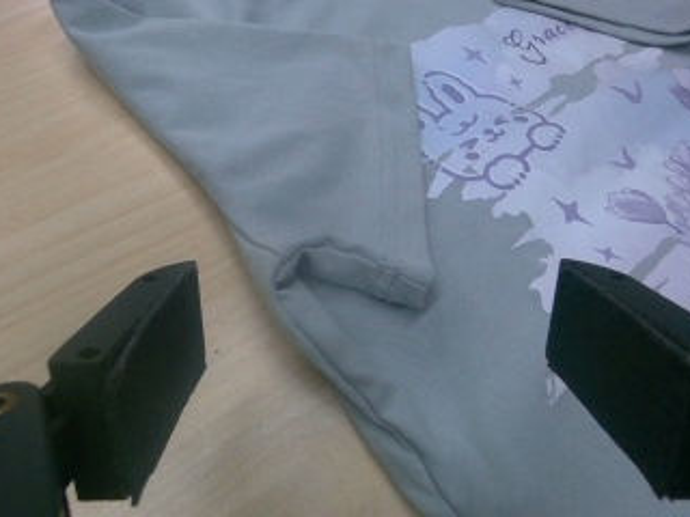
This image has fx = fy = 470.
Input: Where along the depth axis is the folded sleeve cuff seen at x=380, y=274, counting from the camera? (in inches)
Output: 6.0 inches
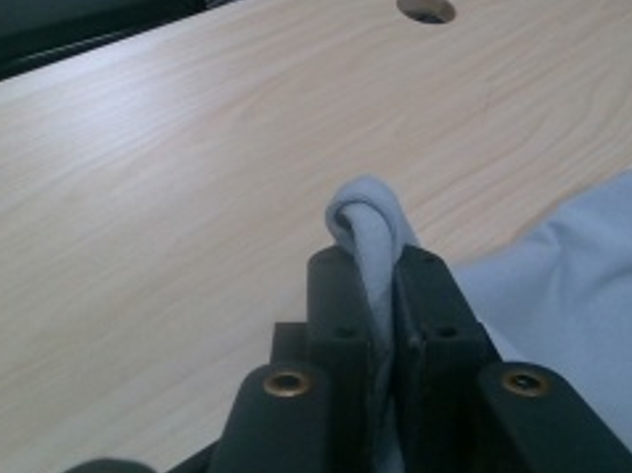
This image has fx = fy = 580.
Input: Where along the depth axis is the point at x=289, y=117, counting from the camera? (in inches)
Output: 14.5 inches
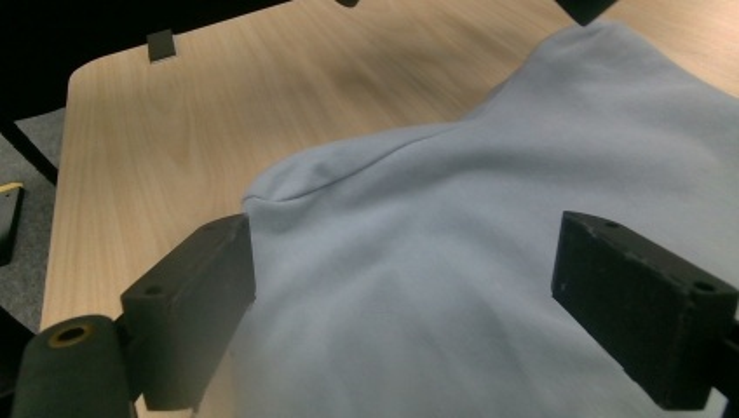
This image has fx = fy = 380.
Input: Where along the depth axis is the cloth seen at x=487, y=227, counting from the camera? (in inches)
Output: 6.6 inches
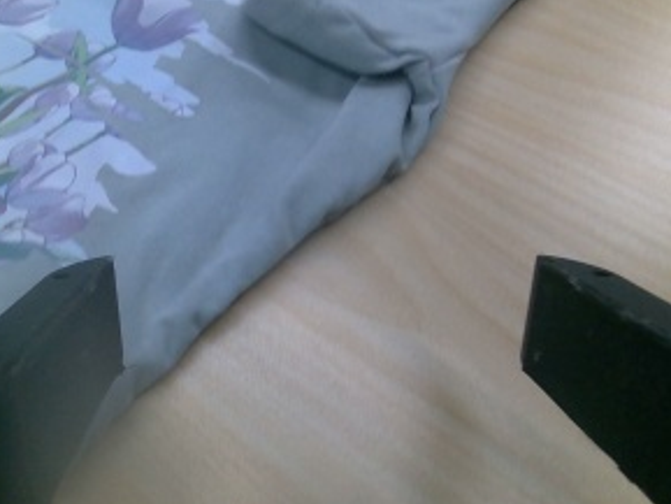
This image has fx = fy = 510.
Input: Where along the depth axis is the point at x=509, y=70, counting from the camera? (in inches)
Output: 7.4 inches
